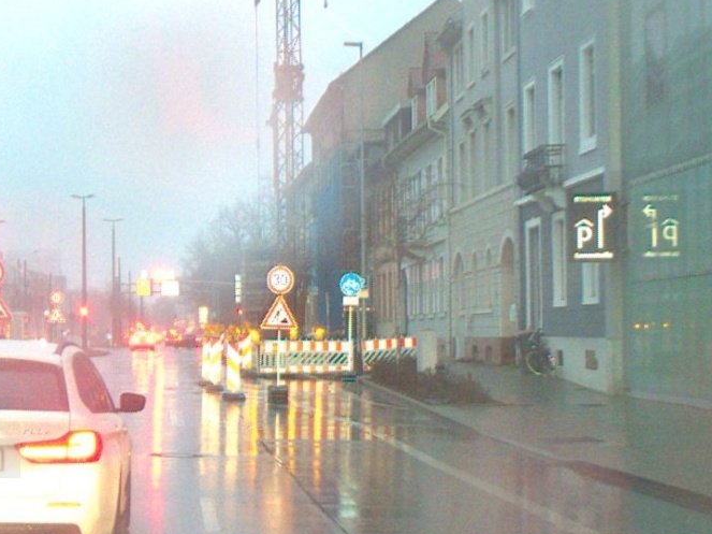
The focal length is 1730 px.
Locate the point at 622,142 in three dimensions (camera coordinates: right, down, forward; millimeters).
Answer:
(5955, -2670, 40084)

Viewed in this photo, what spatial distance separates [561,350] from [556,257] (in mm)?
2358

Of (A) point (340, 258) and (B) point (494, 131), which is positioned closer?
(A) point (340, 258)

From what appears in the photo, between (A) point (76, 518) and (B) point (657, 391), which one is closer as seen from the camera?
(A) point (76, 518)

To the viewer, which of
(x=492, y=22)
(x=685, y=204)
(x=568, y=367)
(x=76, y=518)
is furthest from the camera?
(x=492, y=22)

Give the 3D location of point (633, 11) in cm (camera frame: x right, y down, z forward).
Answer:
(615, -544, 3991)

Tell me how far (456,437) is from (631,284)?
10.8 metres

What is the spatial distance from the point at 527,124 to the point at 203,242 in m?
13.3

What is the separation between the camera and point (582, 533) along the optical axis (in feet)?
139

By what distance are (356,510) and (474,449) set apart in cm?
368

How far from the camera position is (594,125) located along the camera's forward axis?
42.9 m

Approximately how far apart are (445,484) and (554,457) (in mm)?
25242

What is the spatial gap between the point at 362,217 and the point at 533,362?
21.5ft

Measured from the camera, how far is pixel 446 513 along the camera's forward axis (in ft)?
160

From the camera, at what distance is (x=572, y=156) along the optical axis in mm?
44039

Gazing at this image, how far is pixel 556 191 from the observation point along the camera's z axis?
44799 mm

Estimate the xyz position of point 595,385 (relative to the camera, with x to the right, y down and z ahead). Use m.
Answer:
(5.50, 2.61, 40.83)

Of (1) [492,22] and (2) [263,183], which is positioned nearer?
(2) [263,183]

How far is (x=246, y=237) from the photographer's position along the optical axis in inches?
1565

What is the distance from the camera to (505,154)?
54.2 meters

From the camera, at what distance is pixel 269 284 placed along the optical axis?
39710 mm

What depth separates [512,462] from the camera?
176 ft

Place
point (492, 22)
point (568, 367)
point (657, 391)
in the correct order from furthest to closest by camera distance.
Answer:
point (492, 22) > point (568, 367) > point (657, 391)
